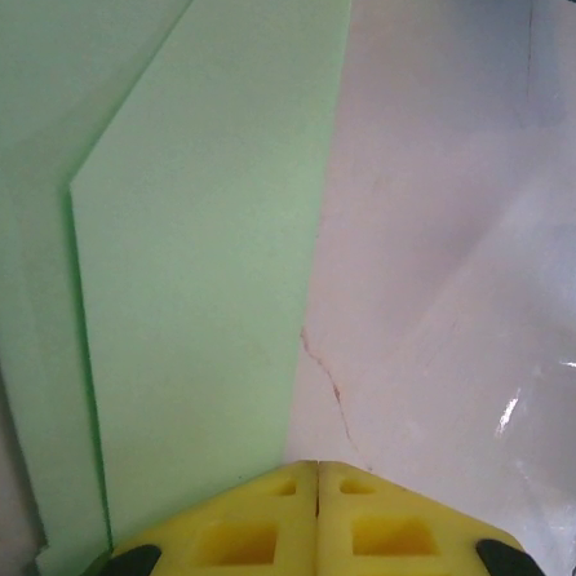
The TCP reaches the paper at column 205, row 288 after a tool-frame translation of 1.8 cm left, 3.9 cm up and 0.4 cm forward.
